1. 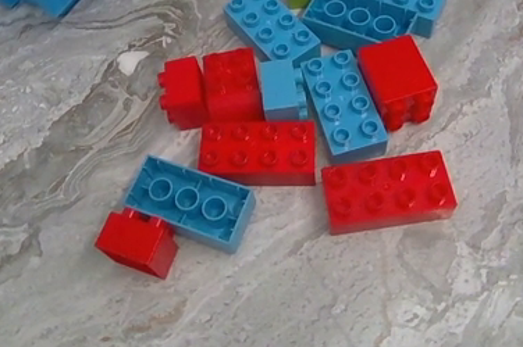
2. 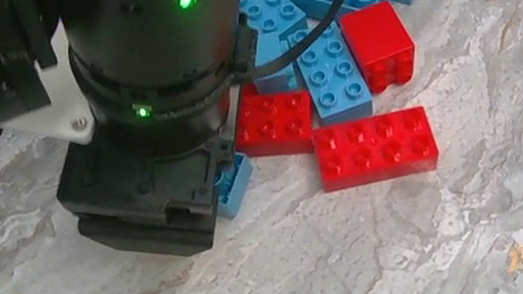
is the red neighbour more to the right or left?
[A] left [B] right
[B] right
